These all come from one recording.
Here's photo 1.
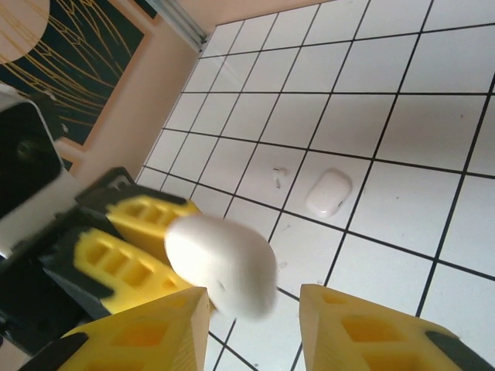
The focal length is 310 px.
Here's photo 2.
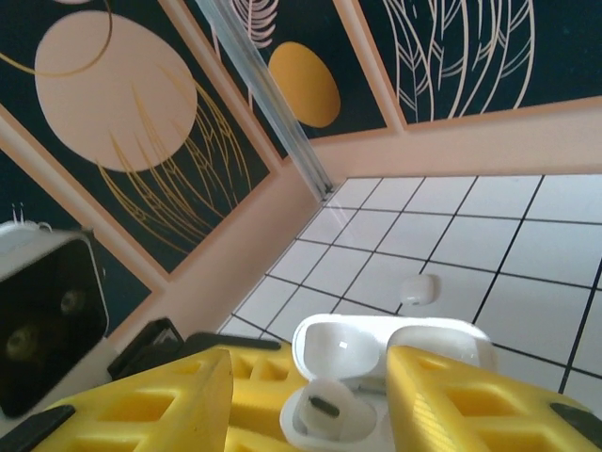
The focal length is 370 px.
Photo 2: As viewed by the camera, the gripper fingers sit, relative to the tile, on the left.
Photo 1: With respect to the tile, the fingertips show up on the left side of the frame.
